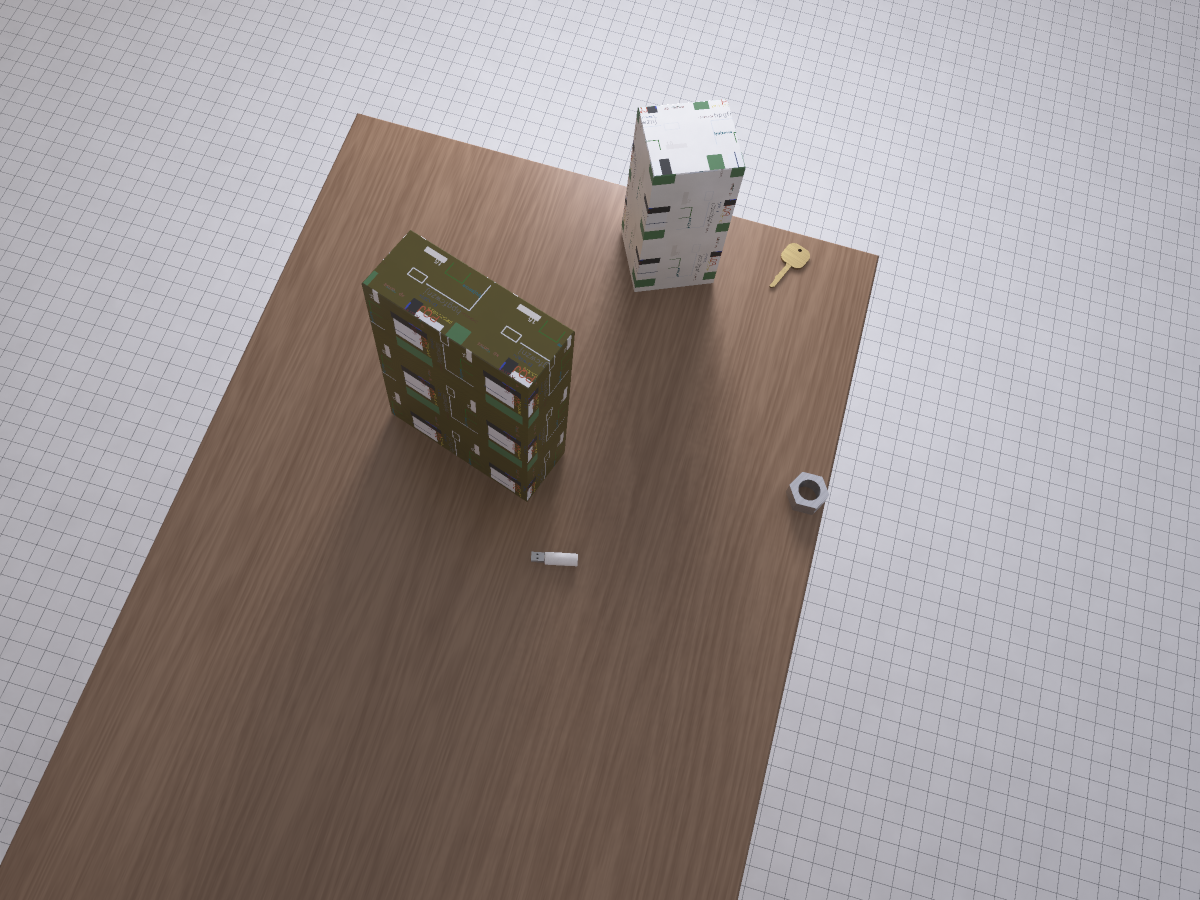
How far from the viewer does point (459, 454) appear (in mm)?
1052

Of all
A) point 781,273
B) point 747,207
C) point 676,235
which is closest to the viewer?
point 676,235

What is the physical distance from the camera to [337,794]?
3.069 ft

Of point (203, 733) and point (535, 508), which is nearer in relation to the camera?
point (203, 733)

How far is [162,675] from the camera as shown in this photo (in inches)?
37.99

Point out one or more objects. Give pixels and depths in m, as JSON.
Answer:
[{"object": "box", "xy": [471, 363], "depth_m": 0.866}, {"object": "key", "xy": [792, 260], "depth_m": 1.167}]

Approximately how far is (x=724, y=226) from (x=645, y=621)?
0.365 metres

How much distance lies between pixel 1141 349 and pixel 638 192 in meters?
1.271

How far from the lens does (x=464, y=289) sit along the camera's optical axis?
872mm

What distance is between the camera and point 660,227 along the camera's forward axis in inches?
41.22

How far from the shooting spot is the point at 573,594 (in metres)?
1.015

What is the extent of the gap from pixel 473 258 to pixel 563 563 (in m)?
0.330

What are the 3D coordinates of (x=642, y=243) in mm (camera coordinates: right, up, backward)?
(39, 189, -1066)

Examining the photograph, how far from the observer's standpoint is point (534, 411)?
0.891 meters

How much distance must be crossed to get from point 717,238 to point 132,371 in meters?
1.135

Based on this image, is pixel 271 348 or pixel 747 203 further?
pixel 747 203

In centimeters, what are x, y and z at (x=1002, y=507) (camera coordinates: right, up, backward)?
(63.4, -9.1, -183.2)

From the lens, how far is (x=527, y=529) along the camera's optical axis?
1.037 m
